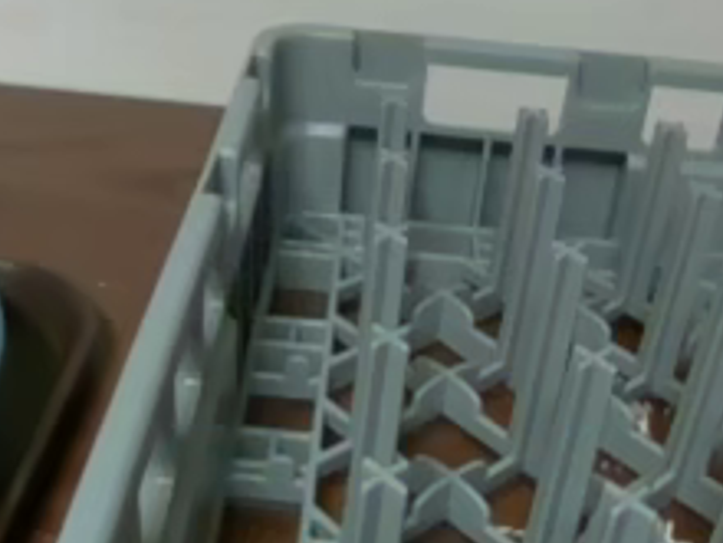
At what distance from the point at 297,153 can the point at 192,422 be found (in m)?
0.180

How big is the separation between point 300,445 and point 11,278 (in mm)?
165

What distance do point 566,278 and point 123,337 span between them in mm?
181

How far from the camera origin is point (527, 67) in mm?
423

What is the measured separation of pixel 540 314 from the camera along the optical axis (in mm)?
352

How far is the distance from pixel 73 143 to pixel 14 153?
0.031 metres

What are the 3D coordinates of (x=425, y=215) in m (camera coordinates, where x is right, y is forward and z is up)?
(0.027, 0.456, 0.024)

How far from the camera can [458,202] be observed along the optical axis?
0.456m

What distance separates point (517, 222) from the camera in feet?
1.424

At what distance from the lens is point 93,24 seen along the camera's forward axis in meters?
0.586

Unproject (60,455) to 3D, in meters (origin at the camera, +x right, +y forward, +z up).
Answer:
(-0.100, 0.354, -0.061)

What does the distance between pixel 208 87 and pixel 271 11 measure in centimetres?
5.7

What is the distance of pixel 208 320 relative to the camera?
0.298 m

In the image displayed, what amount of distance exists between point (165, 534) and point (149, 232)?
0.255 meters

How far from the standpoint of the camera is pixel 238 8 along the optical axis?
57.6 cm

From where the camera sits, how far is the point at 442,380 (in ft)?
1.248

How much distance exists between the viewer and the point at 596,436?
28.8cm

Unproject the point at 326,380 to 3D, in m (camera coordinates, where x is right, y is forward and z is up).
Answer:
(-0.012, 0.382, -0.039)
